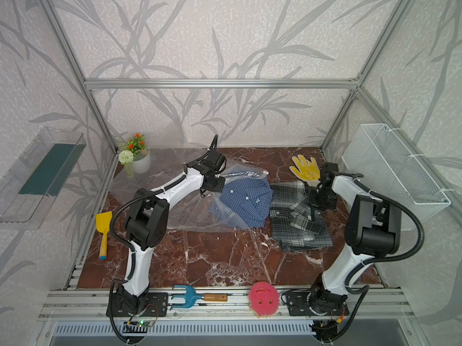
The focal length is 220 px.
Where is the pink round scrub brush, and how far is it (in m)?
(264, 297), 0.733 m
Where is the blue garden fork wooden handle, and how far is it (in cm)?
(192, 298), 74.5 cm
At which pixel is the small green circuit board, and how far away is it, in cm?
(136, 322), 72.0 cm
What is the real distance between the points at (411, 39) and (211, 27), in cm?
67.8
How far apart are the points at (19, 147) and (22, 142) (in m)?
0.019
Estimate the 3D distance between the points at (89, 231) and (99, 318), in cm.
34.6
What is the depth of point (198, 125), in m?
1.158
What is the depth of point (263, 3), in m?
0.756
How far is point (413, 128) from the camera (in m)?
0.738
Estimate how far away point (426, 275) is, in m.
0.690
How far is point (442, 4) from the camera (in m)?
0.640
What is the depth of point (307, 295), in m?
0.762
